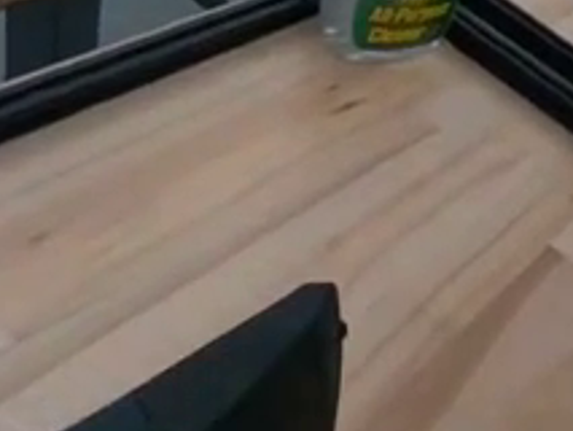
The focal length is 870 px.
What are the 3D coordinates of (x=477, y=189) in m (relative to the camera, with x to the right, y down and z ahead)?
(0.129, -0.017, 0.579)

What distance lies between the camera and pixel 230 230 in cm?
51.3

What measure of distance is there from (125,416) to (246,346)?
0.66 inches

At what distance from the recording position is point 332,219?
1.748 ft

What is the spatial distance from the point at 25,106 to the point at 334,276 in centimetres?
19.6

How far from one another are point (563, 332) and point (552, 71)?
25.4cm

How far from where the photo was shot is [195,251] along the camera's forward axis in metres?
0.498

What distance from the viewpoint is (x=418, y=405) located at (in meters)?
0.455

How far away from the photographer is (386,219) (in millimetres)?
541

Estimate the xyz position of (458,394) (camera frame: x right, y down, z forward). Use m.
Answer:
(0.092, 0.096, 0.463)

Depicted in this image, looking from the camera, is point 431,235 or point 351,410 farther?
point 431,235

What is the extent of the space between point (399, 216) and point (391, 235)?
0.018 meters

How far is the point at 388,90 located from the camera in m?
0.632

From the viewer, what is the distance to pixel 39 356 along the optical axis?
440mm

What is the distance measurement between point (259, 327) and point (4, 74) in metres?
0.516

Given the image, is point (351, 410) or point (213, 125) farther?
point (213, 125)

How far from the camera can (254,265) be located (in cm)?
49.9

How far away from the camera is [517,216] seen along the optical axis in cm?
56.6

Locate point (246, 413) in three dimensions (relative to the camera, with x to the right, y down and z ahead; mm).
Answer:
(-3, 16, 76)
